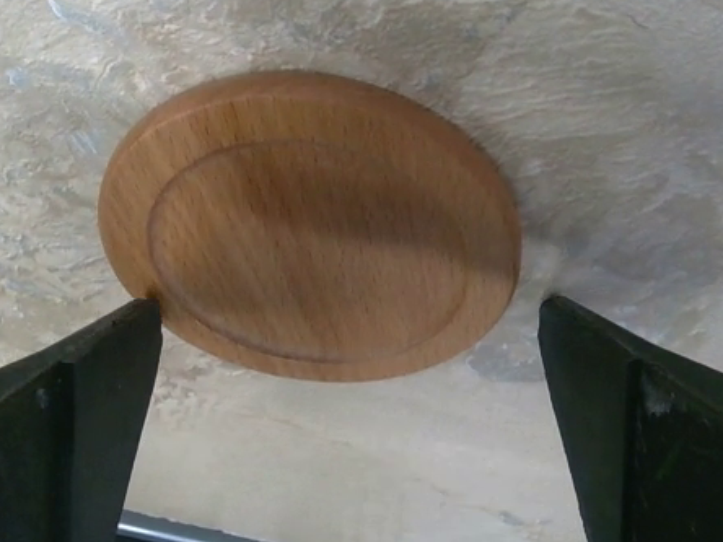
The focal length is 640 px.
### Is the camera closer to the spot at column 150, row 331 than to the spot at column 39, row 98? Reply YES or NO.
NO.

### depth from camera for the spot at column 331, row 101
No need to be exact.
~108 mm.

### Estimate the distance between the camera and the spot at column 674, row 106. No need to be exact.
~109 mm.

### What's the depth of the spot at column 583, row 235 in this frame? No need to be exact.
~134 mm.

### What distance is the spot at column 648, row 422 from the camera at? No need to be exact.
~95 mm.

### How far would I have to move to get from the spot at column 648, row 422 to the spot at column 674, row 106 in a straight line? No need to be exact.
~54 mm.

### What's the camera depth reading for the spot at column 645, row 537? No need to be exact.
~98 mm.

